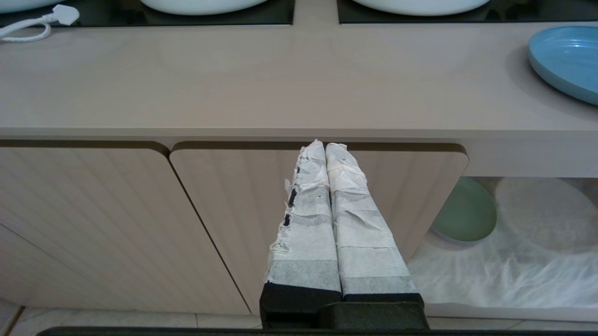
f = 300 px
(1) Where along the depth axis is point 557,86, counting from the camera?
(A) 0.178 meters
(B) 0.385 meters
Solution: B
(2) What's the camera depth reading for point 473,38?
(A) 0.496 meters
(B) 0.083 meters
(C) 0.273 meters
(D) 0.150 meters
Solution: A
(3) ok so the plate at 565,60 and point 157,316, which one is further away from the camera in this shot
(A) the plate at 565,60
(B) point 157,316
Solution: B
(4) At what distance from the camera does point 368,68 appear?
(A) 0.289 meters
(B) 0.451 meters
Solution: B
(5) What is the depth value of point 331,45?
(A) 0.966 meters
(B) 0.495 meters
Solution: B
